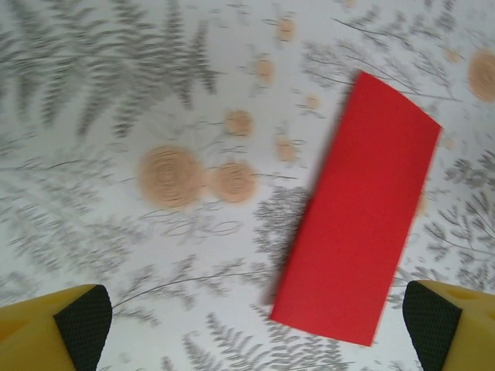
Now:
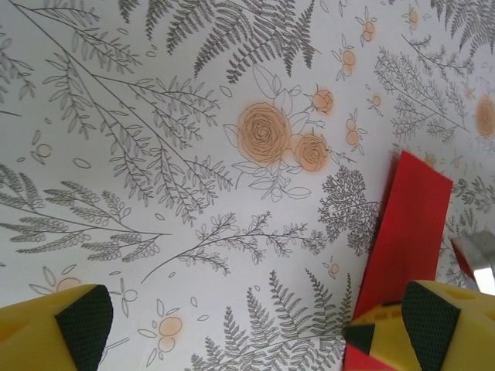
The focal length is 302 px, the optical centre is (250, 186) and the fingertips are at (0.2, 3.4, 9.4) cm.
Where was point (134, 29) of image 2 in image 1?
[9, 116]
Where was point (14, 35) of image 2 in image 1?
out of view
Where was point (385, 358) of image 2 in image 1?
out of view
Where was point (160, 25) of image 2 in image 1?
[33, 105]
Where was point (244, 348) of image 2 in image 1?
out of view
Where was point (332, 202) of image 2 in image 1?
[273, 228]
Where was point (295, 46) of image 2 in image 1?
[190, 77]
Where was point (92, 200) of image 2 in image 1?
out of view
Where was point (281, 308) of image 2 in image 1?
[229, 349]
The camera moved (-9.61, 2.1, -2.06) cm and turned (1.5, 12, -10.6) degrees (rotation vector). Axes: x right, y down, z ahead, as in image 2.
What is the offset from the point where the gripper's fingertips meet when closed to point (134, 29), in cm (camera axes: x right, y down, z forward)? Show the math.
In image 1: (9, 116)
Lens distortion: small
Without the rotation = (9, 116) rotated by (-1.5, -12, 10.6) degrees = (-92, 51)
Disparity in x = -92 − 134 = -226 px
Pixels from centre = -92 − 250 = -342 px
Depth = (focal length × move right − pixels from centre × move ahead) ÷ disparity = (302 × (-9.61) − (-342) × (-2.06)) ÷ (-226) = (-2902.22 − 704.52) ÷ (-226) = -3606.74 ÷ (-226) = 16.0 cm
Right of the camera = (x − centre x) × depth ÷ focal length = (134 − 250) × 16.0 ÷ 302 = -6.1 cm
Down from the camera = (y − centre y) × depth ÷ focal length = (29 − 186) × 16.0 ÷ 302 = -8.3 cm
Offset = (right, down, depth) − fingertips = (-6.1, -8.3, 16.0) − (0.2, 3.4, 9.4) = (-6.3, -11.7, 6.6) cm
Between the fingers? no
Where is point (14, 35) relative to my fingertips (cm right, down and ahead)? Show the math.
In image 1: out of view, so can't triangulate
Depth ≈ 13.4 cm
Right of the camera = (x − centre x) × depth ÷ focal length = (14 − 250) × 13.4 ÷ 302 = -10.5 cm
Down from the camera = (y − centre y) × depth ÷ focal length = (35 − 186) × 13.4 ÷ 302 = -6.7 cm
Offset = (right, down, depth) − fingertips = (-10.5, -6.7, 13.4) − (0.2, 3.4, 9.4) = (-10.7, -10.1, 4.0) cm
Between the fingers? no
